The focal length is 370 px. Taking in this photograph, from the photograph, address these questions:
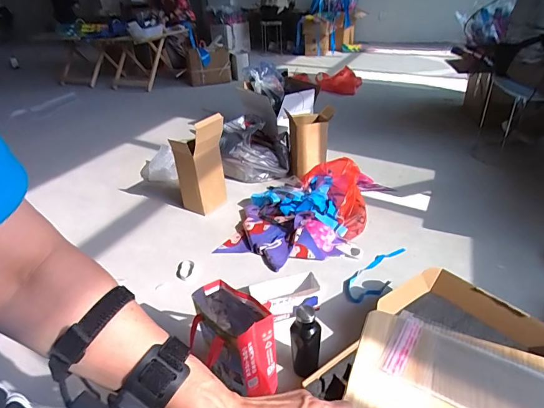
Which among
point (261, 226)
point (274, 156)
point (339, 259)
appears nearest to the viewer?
point (339, 259)

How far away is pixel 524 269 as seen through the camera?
1.30 meters

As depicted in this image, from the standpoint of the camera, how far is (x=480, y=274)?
1.33 metres

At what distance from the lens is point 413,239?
1.47 metres

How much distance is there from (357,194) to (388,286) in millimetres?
461

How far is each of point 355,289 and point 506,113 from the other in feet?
5.01

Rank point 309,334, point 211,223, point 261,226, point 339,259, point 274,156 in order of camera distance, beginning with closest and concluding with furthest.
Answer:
1. point 309,334
2. point 339,259
3. point 261,226
4. point 211,223
5. point 274,156

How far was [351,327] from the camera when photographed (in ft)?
3.69

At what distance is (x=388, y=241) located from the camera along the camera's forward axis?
1.46 meters

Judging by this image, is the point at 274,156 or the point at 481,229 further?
the point at 274,156

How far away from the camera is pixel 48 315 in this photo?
0.28 meters

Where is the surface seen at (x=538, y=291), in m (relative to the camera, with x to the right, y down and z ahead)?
(0.879, 0.288, 1.222)

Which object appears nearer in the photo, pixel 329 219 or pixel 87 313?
pixel 87 313

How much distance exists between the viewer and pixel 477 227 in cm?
149.6

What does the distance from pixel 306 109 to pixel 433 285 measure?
1308mm

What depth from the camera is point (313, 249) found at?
140.0 centimetres

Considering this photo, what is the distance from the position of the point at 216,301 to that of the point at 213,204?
0.79 m

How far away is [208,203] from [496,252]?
1174 mm

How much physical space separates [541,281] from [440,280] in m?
0.43

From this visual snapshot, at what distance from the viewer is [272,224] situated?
5.016 feet

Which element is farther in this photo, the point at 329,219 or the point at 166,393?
the point at 329,219

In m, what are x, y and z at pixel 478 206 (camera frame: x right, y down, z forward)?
(0.910, 0.012, 1.631)

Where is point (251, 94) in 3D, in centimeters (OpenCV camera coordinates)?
(-12.2, -64.1, 216.6)
